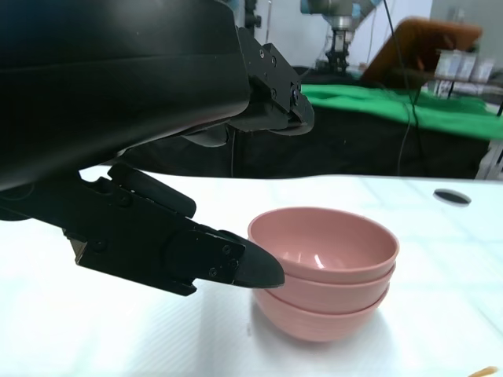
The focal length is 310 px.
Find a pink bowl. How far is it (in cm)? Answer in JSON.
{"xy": [304, 325], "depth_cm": 21.3}
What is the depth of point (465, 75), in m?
0.857
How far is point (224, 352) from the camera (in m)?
0.236
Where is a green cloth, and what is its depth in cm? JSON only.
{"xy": [464, 115], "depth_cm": 85.1}
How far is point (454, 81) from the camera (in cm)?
84.1
